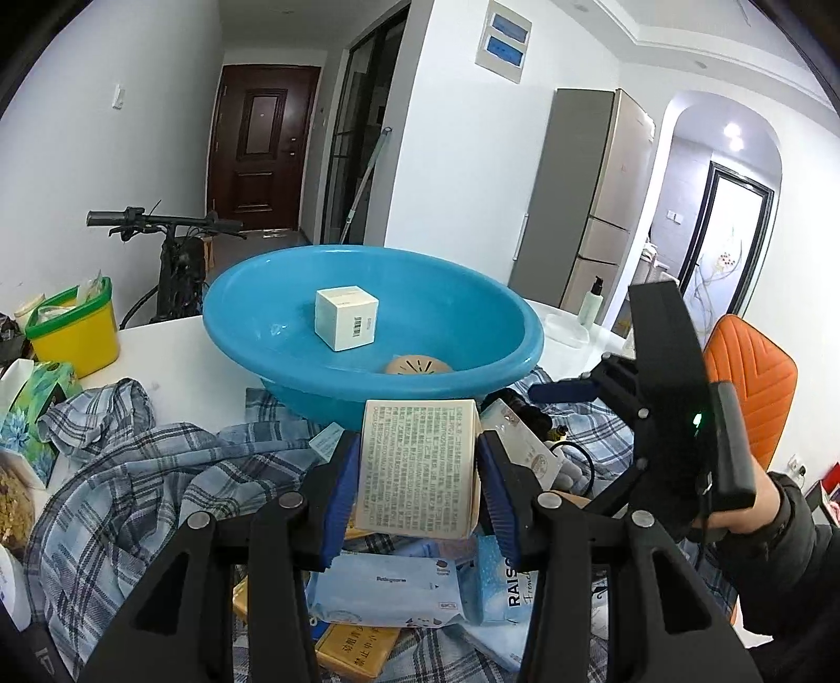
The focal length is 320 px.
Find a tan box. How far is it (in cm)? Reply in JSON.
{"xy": [418, 468], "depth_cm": 10.7}
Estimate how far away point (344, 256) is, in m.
0.444
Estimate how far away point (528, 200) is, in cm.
180.7
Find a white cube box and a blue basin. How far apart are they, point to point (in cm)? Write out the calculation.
White cube box: pixel (347, 318), depth ~ 36.5 cm
Blue basin: pixel (263, 321), depth ~ 34.7 cm
Offset in the image plane ~ 10.0 cm
Depth offset = 36.5 - 34.7 = 1.8 cm
Straight-line distance = sqrt(offset in the image plane**2 + depth offset**2) = sqrt(10.0**2 + 1.8**2) = 10.2 cm
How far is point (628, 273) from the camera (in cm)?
201.7
